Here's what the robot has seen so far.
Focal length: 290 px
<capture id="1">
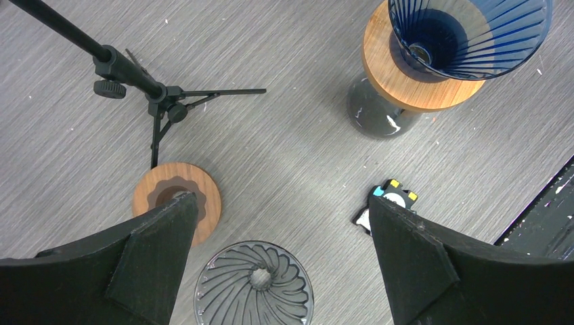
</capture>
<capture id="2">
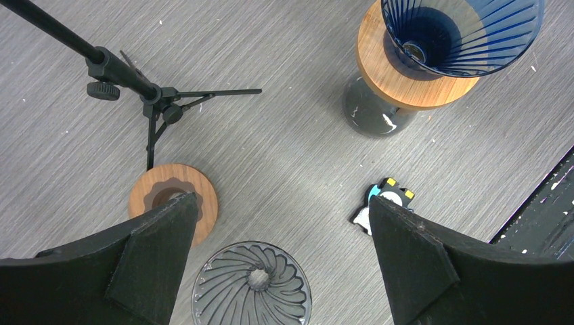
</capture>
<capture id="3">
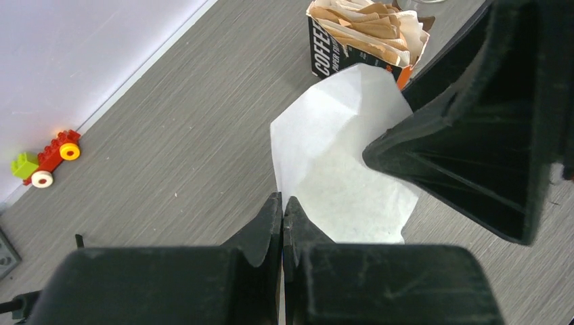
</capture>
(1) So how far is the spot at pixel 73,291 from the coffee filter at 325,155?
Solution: 12.3 centimeters
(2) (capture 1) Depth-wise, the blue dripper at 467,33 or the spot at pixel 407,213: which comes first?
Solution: the spot at pixel 407,213
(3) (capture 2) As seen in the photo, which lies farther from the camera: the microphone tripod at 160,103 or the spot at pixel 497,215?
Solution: the spot at pixel 497,215
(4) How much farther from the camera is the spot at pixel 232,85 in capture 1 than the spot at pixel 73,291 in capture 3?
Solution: 34.3 centimeters
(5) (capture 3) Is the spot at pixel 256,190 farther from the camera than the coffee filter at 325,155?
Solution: yes
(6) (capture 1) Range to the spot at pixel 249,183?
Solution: 36.0 centimeters
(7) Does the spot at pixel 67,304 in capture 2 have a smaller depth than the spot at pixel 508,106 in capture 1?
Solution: yes
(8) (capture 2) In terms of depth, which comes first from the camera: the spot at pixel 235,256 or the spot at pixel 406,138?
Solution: the spot at pixel 235,256
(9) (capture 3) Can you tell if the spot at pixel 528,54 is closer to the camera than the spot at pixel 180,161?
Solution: yes
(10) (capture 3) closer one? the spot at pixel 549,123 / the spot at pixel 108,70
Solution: the spot at pixel 549,123
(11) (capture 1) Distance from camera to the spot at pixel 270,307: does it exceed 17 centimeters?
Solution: yes
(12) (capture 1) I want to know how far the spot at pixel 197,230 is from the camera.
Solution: 33.2 centimeters
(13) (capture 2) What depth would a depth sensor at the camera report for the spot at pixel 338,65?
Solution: 37.2 centimeters
